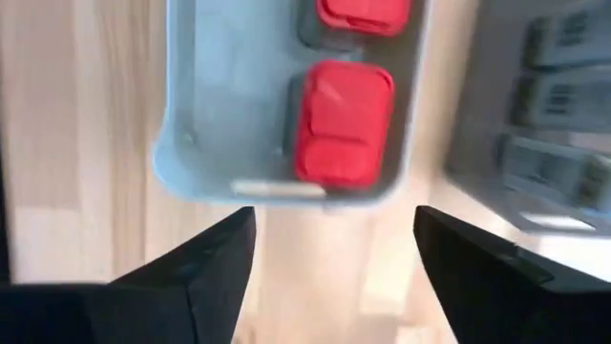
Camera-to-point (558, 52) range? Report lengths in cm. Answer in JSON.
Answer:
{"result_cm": 23.6}
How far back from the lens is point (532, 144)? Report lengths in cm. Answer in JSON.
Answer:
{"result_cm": 24.4}
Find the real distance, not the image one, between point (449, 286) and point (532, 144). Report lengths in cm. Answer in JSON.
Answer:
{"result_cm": 21.8}
